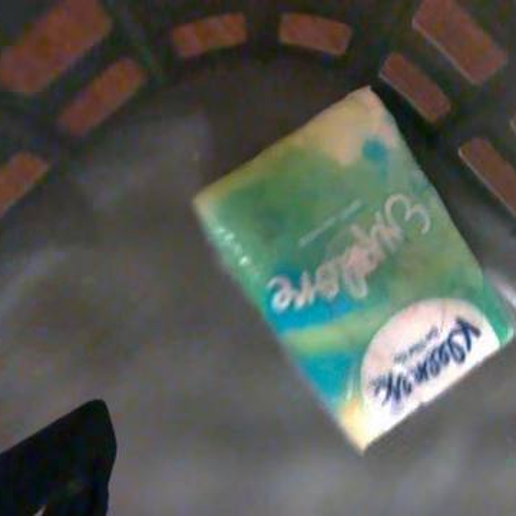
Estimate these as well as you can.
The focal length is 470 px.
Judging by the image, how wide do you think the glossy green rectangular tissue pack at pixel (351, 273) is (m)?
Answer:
0.050
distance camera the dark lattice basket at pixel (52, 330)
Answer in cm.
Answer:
12.6
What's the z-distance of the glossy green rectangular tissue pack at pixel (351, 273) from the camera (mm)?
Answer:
107
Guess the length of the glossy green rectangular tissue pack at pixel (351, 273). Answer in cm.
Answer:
7.1
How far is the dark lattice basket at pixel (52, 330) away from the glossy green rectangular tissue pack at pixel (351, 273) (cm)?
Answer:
8.4
